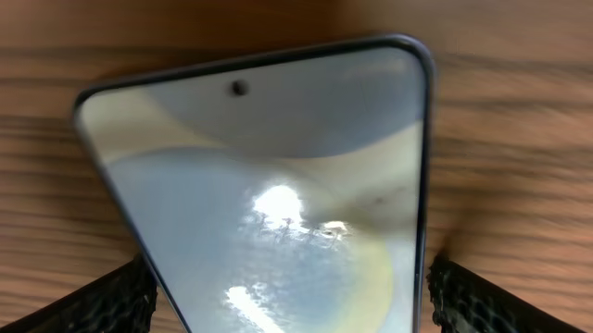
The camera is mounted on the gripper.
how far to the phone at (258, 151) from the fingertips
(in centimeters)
4.5
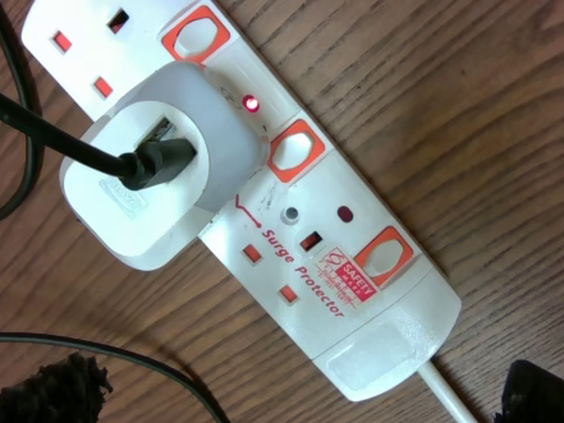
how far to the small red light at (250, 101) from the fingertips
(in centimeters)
10.2
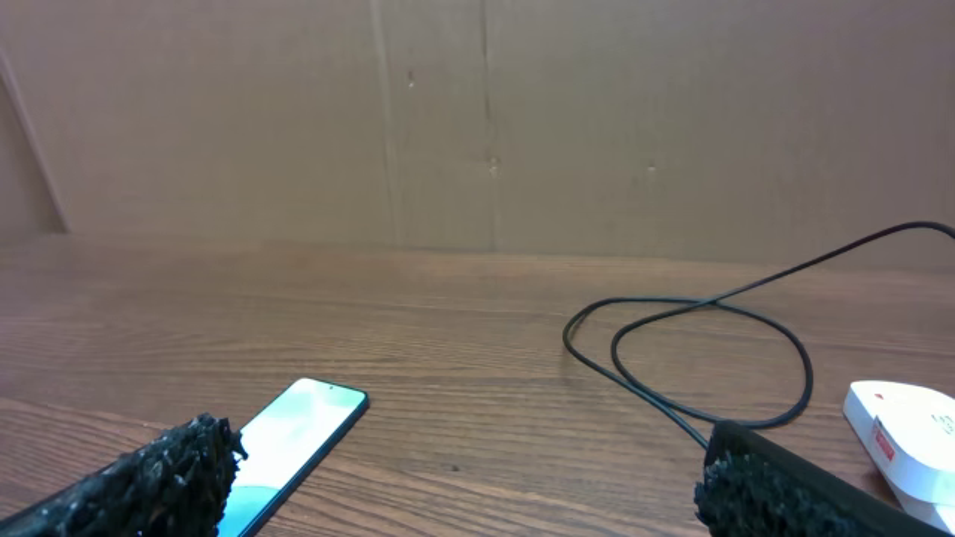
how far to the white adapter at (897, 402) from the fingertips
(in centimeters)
36.3
